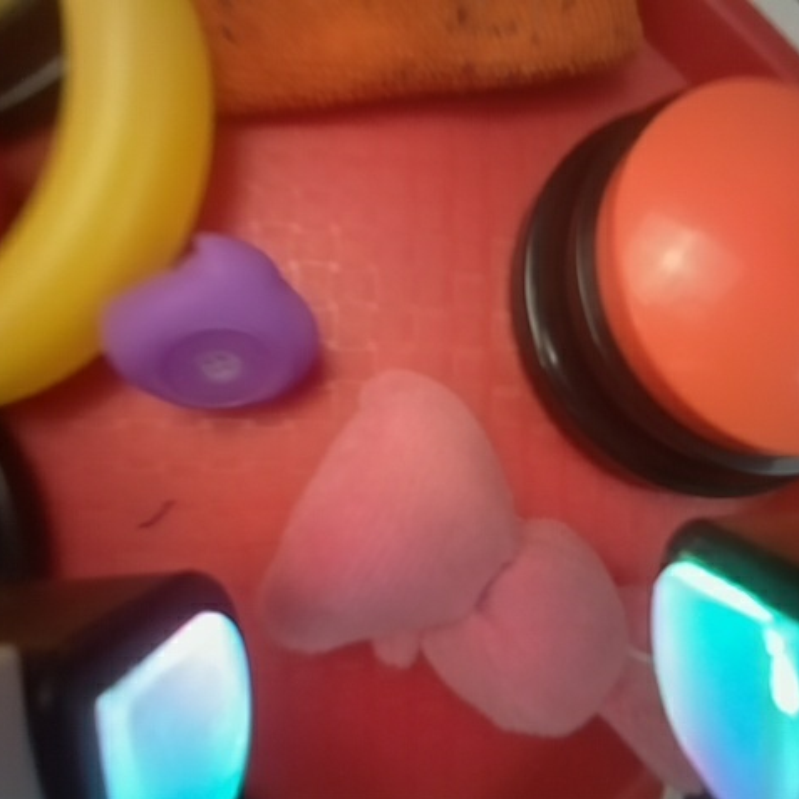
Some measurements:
For a two-finger grasp, how wide is the small purple knob toy?
[a] 3 centimetres
[b] 5 centimetres
[c] 2 centimetres
[d] 8 centimetres

[a] 3 centimetres

How much distance separates the camera from the yellow banana?
[a] 9 centimetres
[b] 16 centimetres
[c] 5 centimetres

[a] 9 centimetres

How far away does the small purple knob toy sit from the point where this was shot?
[a] 31 centimetres
[b] 9 centimetres
[c] 16 centimetres
[d] 5 centimetres

[b] 9 centimetres

